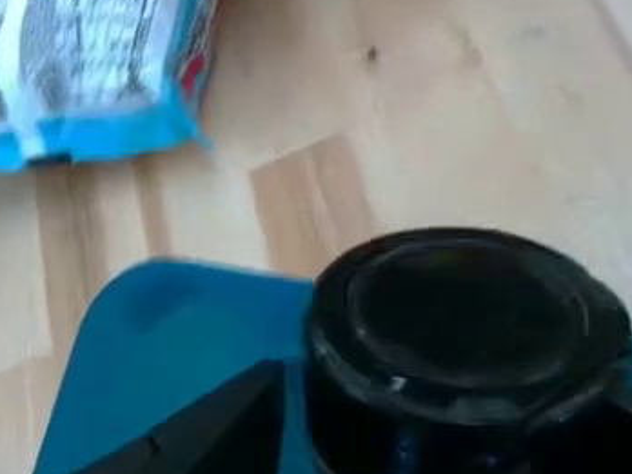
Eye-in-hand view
alignment offset from the gripper axis to the spice jar seen at 465,385:
Right: 2 millimetres, up: 17 millimetres
